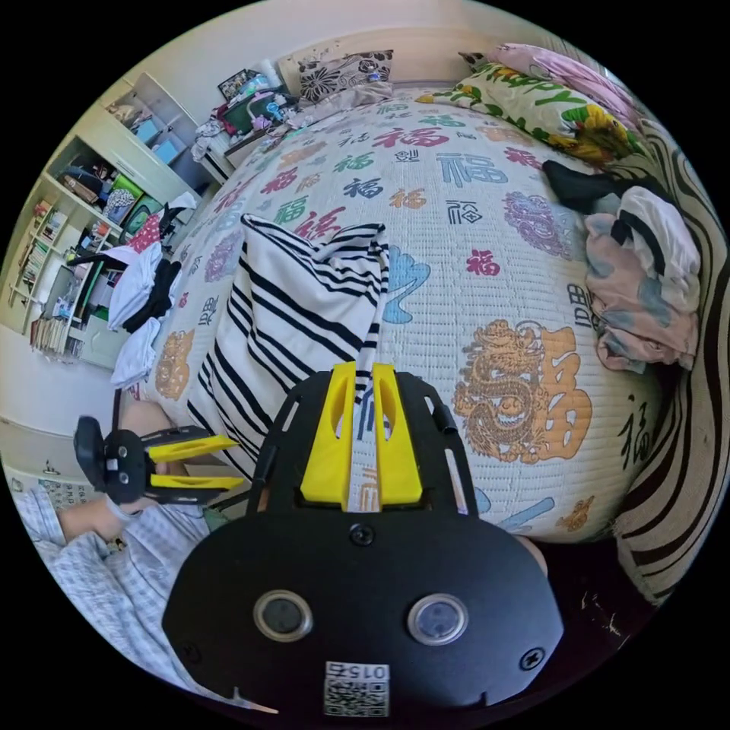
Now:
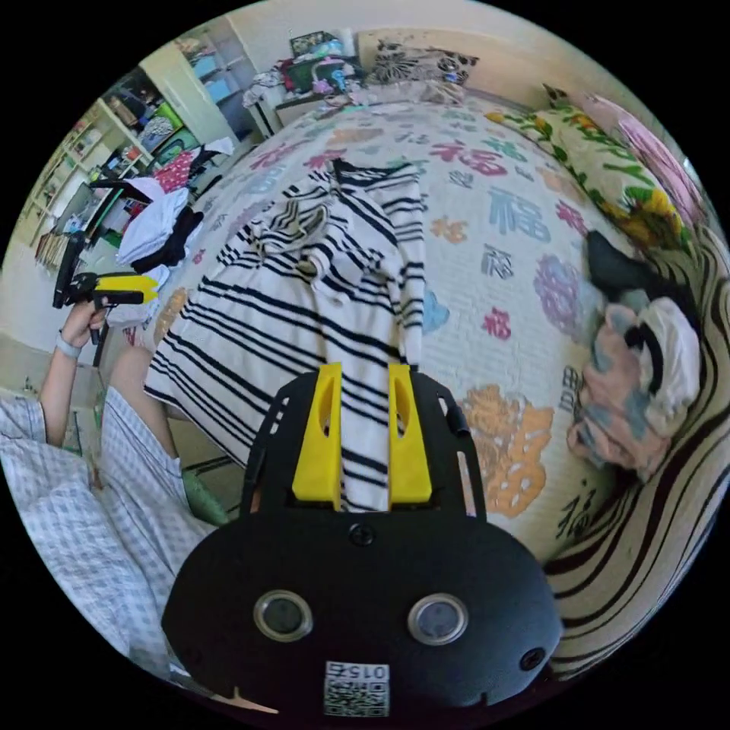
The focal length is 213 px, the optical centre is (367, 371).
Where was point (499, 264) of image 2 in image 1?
[466, 212]
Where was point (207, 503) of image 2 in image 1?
hidden
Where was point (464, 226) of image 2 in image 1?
[422, 192]
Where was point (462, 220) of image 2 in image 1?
[418, 188]
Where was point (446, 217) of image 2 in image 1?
[402, 189]
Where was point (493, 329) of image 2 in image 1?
[480, 269]
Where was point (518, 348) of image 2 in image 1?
[512, 279]
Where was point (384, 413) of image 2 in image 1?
hidden
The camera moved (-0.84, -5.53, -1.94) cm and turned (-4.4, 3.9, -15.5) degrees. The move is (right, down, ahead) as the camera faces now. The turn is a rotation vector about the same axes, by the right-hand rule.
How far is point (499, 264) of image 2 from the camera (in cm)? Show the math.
In image 1: (466, 212)
Lens distortion: too large to triangulate
Depth by eye: about 28.4 cm
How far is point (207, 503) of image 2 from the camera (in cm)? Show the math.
In image 1: hidden, so can't triangulate
Depth by eye: about 29.4 cm
